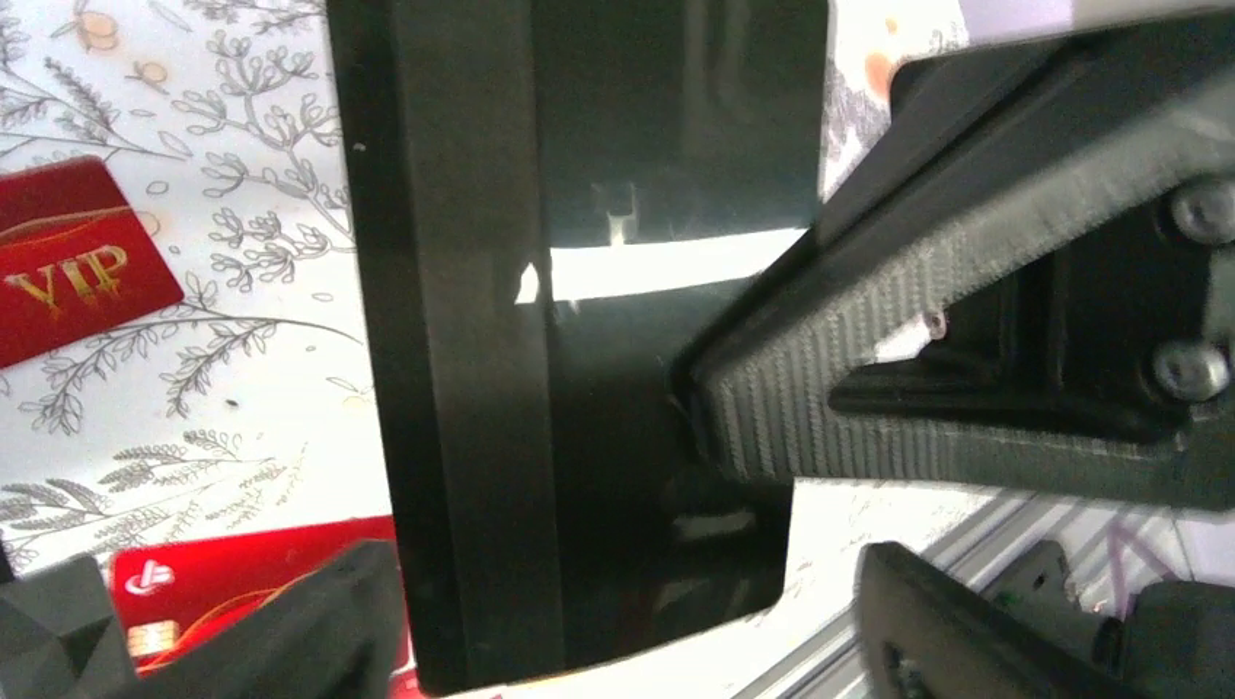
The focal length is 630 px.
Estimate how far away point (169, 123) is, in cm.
21.5
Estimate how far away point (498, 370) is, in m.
0.071
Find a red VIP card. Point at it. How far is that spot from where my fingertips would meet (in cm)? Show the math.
Where the fingertips would meet: at (632, 575), depth ≈ 9.5 cm
Red VIP card: at (88, 277), depth ≈ 19.6 cm
Ahead = object depth - fingertip depth = 19.6 - 9.5 = 10.1 cm
Right of the fingertips ≈ -16.9 cm
Down from the fingertips ≈ -5.6 cm
Straight-line distance = sqrt(ahead^2 + right^2 + down^2) = sqrt(10.1^2 + (-16.9)^2 + (-5.6)^2) = 20.5 cm
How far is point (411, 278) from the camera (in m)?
0.065
